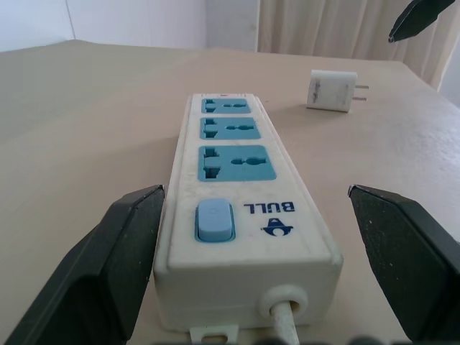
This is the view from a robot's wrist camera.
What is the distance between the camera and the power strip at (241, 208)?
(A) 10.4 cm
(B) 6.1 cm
A
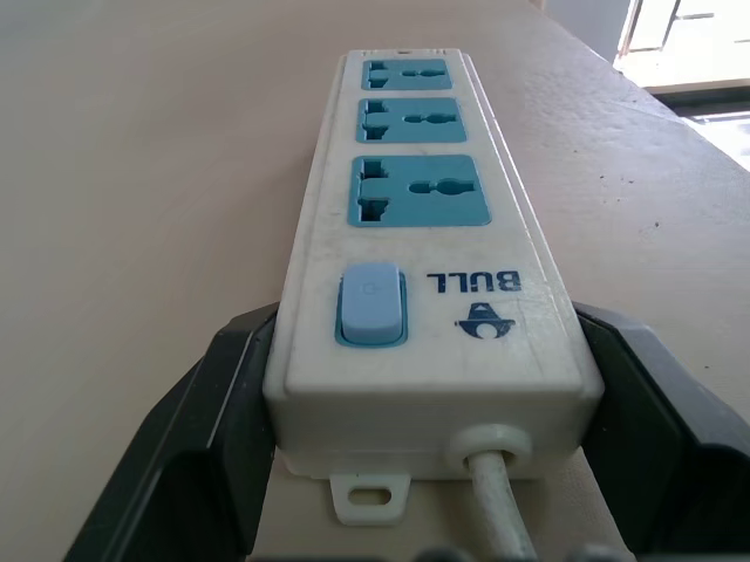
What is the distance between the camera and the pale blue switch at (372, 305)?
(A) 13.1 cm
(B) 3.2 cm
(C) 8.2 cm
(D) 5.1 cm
C
